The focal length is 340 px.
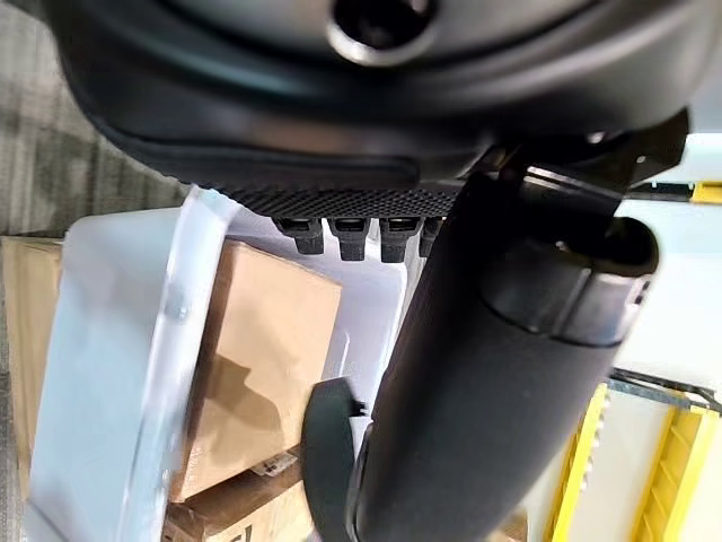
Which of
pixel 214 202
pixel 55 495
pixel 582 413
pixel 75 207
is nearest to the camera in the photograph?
pixel 582 413

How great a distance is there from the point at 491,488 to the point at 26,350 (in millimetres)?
593

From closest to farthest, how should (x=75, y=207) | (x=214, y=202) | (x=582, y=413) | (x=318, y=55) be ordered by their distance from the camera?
(x=318, y=55) → (x=582, y=413) → (x=214, y=202) → (x=75, y=207)

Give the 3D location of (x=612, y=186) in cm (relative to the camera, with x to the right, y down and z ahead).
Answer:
(3.7, -1.6, 5.3)

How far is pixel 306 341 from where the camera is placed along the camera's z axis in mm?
503

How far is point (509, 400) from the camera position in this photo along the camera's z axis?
0.066 meters

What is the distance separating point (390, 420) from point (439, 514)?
27 mm

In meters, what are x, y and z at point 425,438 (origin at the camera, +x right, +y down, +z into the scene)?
(0.012, 0.034, 0.079)

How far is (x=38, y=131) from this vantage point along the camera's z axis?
51.6 centimetres

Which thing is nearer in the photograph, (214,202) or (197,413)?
(214,202)

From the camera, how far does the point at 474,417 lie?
0.232ft

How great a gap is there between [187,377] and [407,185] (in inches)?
10.54

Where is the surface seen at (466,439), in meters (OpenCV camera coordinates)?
(0.020, 0.032, 0.074)

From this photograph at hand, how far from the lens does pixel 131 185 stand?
63.4cm

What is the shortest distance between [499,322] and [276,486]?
494mm

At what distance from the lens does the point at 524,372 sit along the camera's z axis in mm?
63

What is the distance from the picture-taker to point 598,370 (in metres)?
0.062

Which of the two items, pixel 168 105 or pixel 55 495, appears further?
pixel 55 495

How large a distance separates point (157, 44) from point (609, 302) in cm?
7.2

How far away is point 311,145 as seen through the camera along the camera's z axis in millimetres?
52

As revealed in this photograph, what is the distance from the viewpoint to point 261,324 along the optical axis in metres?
0.418

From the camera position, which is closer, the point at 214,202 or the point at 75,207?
the point at 214,202
